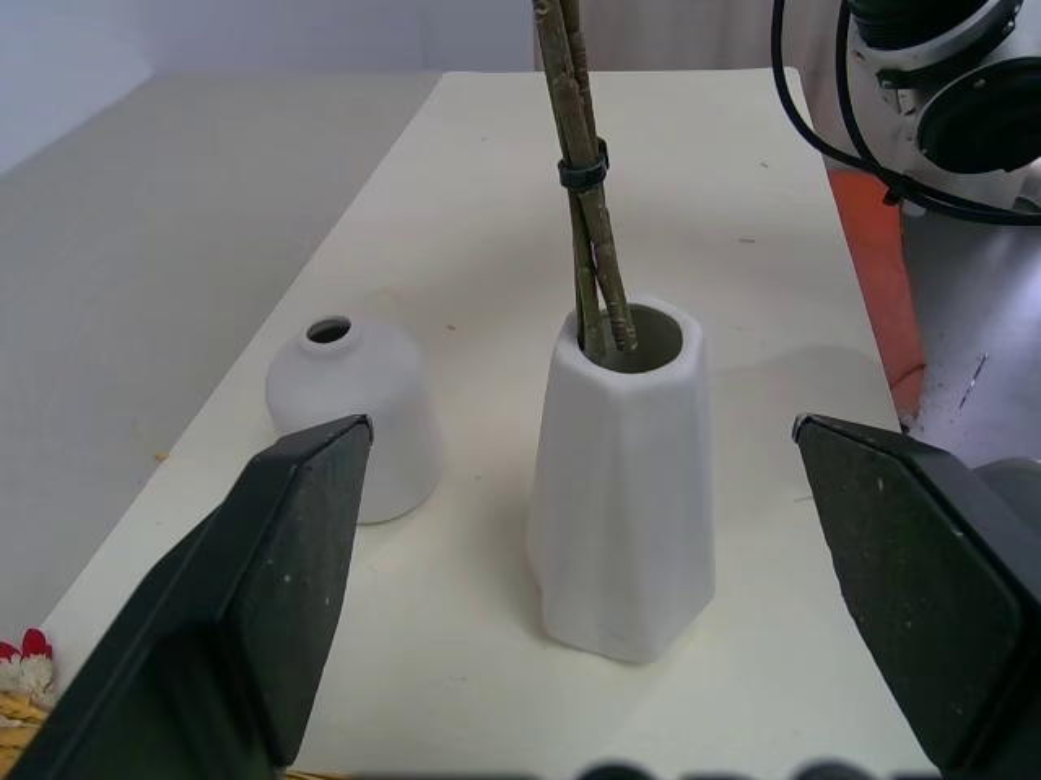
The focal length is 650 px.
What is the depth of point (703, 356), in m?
0.179
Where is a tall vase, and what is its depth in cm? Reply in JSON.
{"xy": [620, 520], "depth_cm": 19.8}
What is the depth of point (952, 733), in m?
0.067
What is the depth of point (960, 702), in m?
0.066
